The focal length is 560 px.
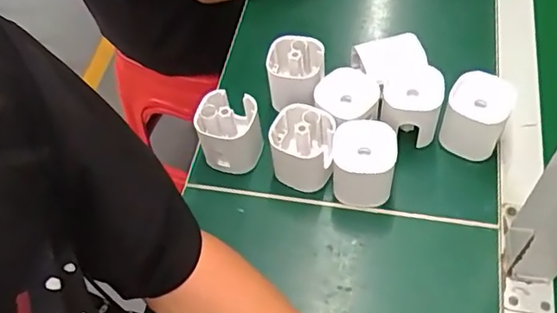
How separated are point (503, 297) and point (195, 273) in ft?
0.84

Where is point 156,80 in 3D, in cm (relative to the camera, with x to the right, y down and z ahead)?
(-22.8, -14.2, 104.6)

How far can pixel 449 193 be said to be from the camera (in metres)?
0.54

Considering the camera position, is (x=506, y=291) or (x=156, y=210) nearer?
(x=156, y=210)

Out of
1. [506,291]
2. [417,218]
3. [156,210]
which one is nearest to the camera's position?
[156,210]

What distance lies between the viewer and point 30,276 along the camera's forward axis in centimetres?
28.9

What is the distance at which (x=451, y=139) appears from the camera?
54.3 centimetres

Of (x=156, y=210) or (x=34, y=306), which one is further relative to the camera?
(x=156, y=210)

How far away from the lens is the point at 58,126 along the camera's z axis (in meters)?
0.32

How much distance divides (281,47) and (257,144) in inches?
4.50

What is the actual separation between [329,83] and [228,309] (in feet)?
0.79

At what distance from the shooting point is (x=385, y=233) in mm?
531

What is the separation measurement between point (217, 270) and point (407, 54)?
28.2cm

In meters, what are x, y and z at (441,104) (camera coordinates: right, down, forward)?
(0.149, -0.048, 0.510)

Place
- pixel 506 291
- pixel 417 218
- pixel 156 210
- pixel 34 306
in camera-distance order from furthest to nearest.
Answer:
1. pixel 417 218
2. pixel 506 291
3. pixel 156 210
4. pixel 34 306

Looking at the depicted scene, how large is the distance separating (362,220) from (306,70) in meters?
0.16

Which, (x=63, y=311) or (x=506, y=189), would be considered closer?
(x=63, y=311)

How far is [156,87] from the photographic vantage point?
3.485ft

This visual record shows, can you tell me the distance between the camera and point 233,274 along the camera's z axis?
434 mm

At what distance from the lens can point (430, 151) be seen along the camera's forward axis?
1.850 ft

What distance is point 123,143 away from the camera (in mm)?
399

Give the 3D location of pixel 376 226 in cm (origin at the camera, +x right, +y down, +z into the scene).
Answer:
(9.3, 6.6, 53.1)
